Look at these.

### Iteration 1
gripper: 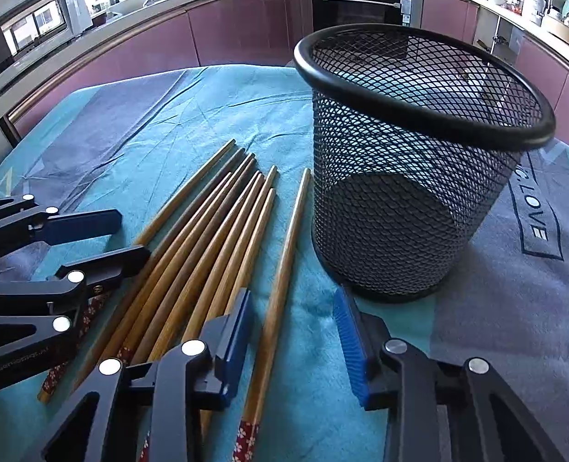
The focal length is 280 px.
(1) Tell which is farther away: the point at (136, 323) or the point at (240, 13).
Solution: the point at (240, 13)

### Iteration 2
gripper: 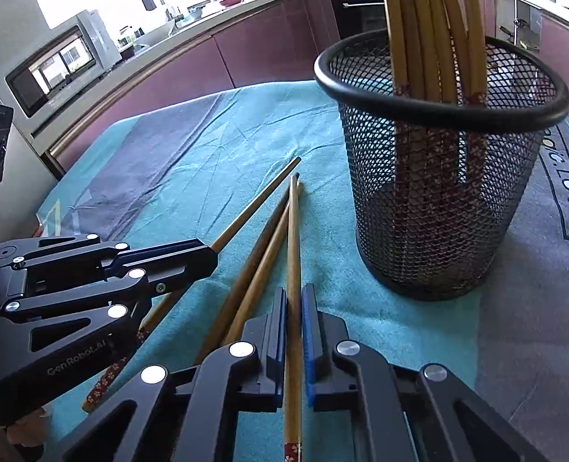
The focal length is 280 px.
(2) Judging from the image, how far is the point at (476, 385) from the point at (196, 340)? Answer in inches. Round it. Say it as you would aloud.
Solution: five inches
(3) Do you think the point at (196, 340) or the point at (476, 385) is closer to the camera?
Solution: the point at (476, 385)
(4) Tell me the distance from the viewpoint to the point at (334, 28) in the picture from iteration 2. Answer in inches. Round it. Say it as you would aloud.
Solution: sixty-nine inches
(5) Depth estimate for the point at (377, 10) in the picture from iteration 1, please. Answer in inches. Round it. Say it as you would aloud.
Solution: fifty-nine inches
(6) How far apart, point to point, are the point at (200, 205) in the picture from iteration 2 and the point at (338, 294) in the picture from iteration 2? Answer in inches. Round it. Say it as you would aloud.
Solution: five inches
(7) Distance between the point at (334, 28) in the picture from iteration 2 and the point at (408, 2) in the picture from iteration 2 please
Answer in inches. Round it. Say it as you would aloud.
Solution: eighty-nine inches
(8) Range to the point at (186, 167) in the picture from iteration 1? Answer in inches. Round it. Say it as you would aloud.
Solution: seven inches
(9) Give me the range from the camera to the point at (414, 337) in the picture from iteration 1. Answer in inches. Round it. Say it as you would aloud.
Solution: four inches
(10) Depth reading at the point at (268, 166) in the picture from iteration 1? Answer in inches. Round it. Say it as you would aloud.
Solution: seven inches
